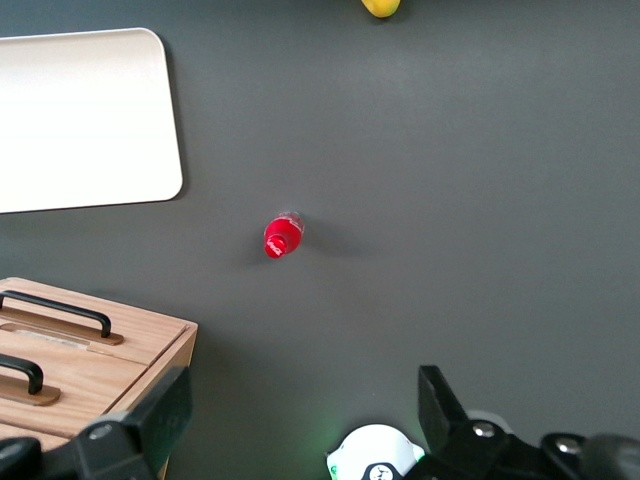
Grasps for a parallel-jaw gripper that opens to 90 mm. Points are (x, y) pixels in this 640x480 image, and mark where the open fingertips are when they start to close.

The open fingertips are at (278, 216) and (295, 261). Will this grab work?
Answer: Yes

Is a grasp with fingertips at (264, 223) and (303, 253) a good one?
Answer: Yes

